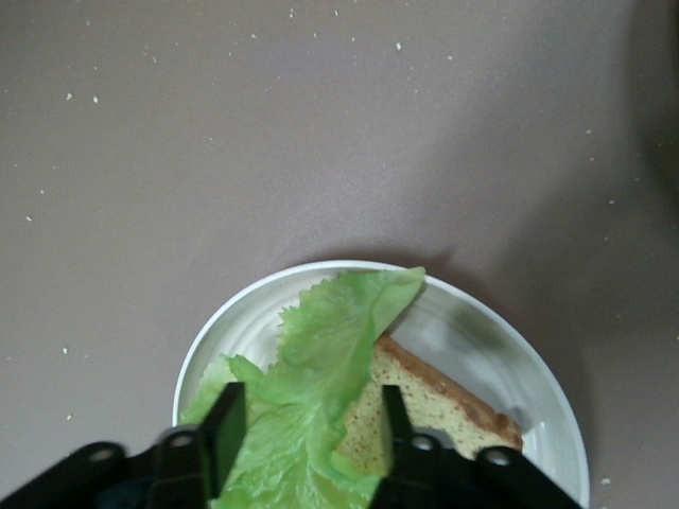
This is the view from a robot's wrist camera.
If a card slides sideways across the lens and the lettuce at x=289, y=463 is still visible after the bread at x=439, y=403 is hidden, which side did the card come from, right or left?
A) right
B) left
A

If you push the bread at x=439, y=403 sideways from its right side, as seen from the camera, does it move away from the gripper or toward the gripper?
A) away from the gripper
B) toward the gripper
B

